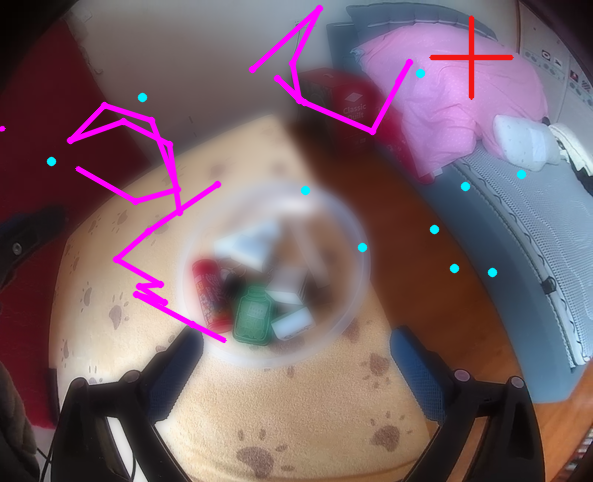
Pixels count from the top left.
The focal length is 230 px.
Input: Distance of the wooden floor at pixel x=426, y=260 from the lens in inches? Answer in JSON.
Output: {"value_in": 37.6}
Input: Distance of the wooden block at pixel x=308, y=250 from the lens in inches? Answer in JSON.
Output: {"value_in": 9.1}
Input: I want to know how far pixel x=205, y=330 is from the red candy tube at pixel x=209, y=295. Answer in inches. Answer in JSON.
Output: {"value_in": 1.6}
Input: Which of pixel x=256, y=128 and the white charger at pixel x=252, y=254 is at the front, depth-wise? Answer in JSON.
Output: {"value": "white charger at pixel x=252, y=254"}
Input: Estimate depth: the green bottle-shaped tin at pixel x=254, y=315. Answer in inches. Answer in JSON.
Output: {"value_in": 9.1}
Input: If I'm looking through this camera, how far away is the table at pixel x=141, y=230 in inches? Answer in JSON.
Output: {"value_in": 14.4}
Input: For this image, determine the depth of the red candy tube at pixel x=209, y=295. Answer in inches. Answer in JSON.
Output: {"value_in": 9.4}
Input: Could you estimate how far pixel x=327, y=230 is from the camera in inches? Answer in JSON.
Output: {"value_in": 11.3}
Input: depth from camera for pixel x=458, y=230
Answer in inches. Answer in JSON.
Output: {"value_in": 35.2}
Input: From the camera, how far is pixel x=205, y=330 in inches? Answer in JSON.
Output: {"value_in": 9.2}
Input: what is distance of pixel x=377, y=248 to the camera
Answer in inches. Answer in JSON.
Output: {"value_in": 40.8}
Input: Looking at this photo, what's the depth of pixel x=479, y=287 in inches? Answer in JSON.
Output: {"value_in": 32.5}
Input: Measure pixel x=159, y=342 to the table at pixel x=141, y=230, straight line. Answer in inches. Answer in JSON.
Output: {"value_in": 9.2}
